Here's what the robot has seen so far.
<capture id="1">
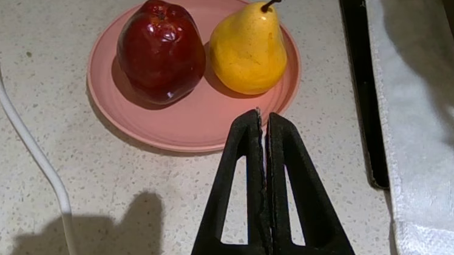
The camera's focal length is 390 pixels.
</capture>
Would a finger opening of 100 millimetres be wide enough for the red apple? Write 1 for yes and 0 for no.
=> 1
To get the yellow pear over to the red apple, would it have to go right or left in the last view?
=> left
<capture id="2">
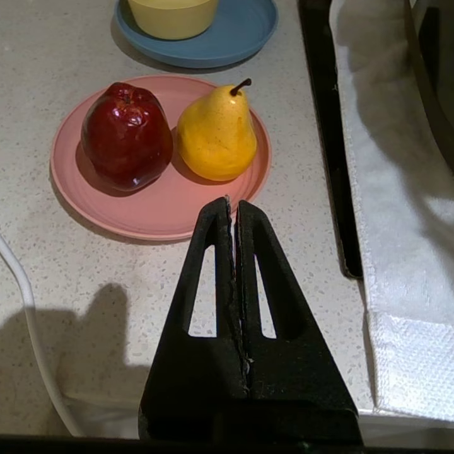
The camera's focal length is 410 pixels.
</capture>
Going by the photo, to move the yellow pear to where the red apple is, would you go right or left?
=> left
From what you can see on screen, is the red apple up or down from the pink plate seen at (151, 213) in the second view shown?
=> up
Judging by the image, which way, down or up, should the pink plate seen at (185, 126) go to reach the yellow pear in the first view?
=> up
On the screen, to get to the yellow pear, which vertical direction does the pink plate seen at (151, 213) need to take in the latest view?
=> up
